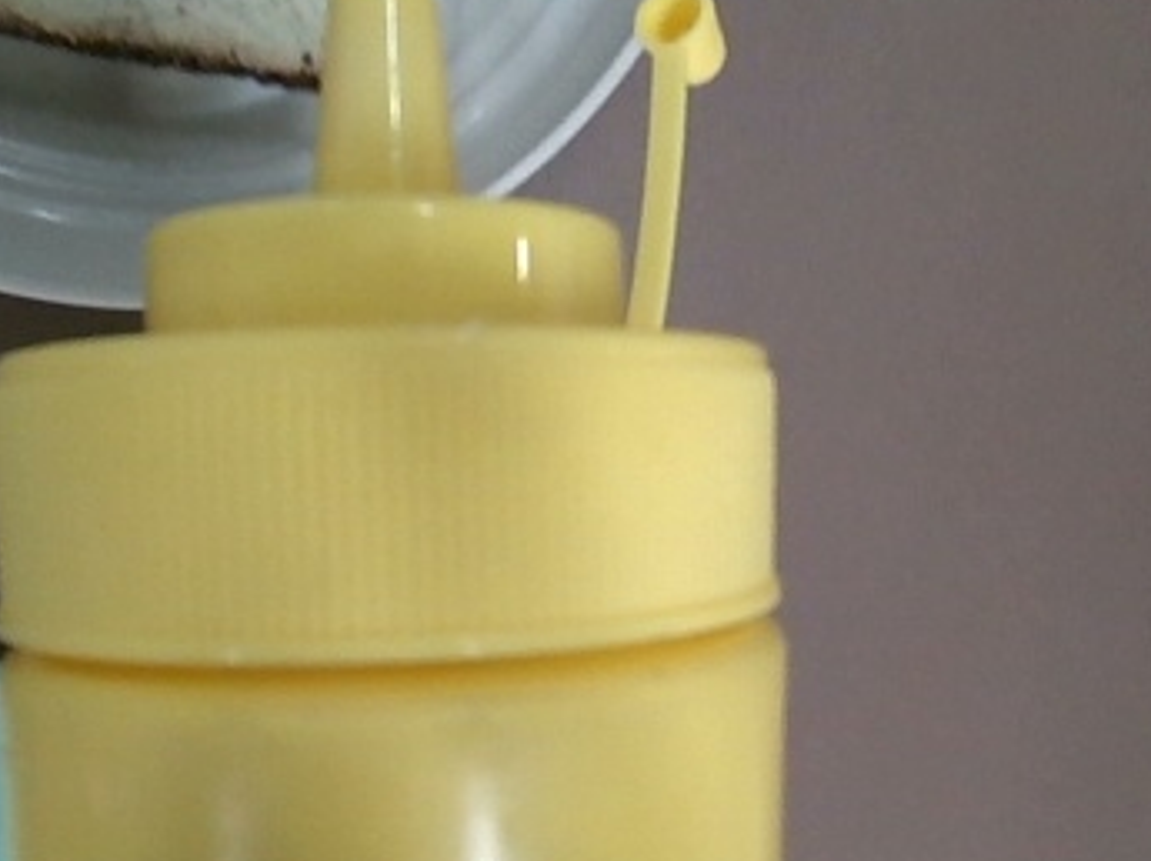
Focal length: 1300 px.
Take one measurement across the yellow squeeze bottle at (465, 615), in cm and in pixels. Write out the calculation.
Physical size ≈ 5.4 cm
Edge pixels: (1, 633), (771, 604)
Size in pixels = √((771 − 1)² + (633 − 604)²) = 771 px
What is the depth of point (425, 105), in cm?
10.1
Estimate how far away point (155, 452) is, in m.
0.08
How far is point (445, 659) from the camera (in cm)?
7.7
